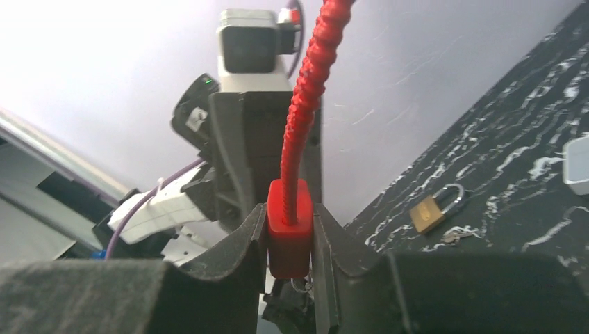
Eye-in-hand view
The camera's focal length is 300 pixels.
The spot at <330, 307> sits 77mm from the camera.
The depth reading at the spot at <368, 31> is 640mm.
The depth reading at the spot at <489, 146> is 516mm.
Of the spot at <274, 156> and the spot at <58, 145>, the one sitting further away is the spot at <58, 145>.
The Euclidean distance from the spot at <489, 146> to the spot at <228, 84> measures 483mm.
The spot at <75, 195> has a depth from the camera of 798mm.
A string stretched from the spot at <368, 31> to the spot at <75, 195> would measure 843mm.
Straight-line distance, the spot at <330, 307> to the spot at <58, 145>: 914mm.
